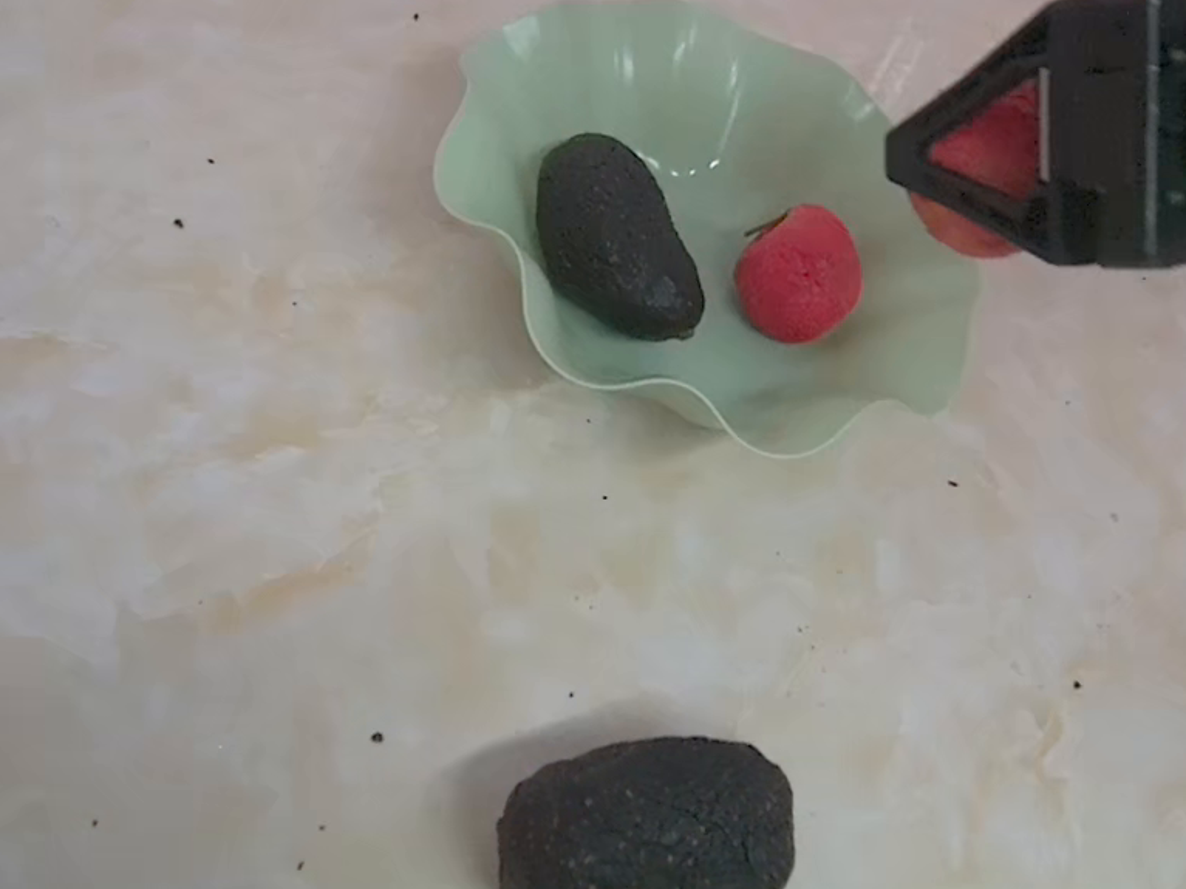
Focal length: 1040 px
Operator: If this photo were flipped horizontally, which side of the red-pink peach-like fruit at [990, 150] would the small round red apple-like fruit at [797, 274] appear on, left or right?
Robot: right
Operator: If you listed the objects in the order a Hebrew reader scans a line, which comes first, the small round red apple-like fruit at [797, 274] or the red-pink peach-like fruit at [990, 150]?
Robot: the red-pink peach-like fruit
